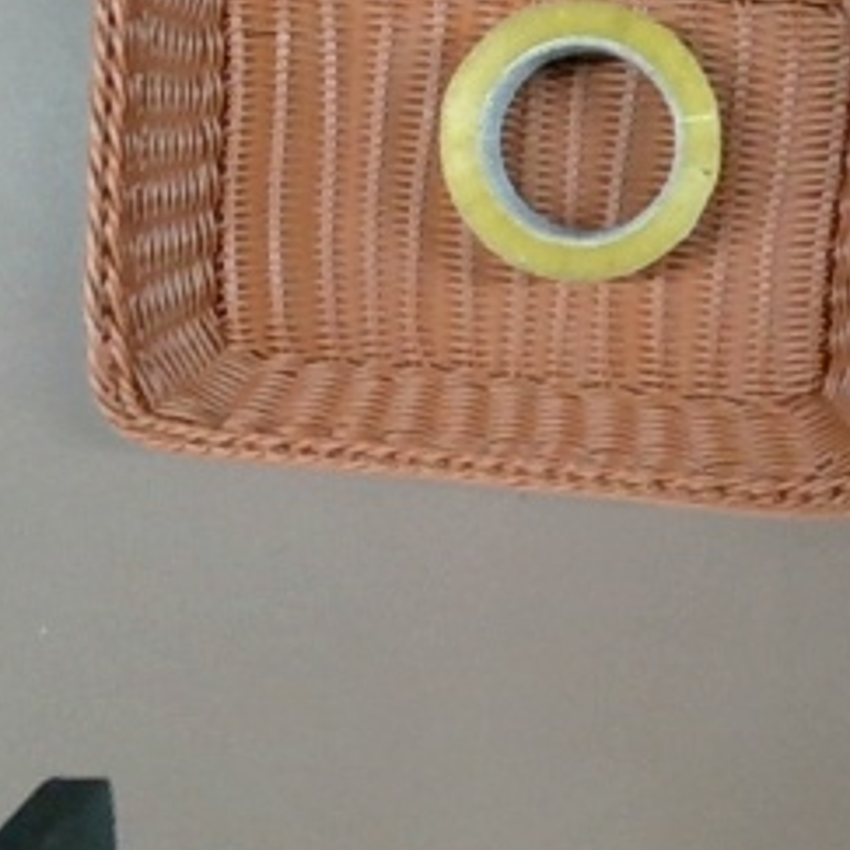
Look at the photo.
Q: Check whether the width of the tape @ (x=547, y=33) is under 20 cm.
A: yes
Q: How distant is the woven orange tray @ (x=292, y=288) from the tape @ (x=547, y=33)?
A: 16.6 cm
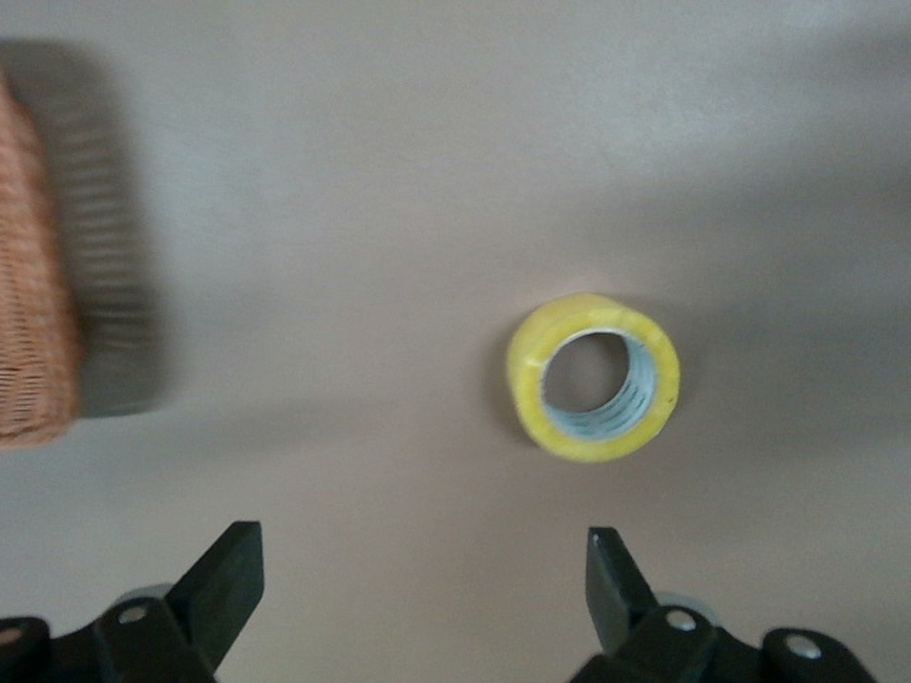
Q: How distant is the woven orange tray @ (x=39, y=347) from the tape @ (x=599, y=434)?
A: 35.8 cm
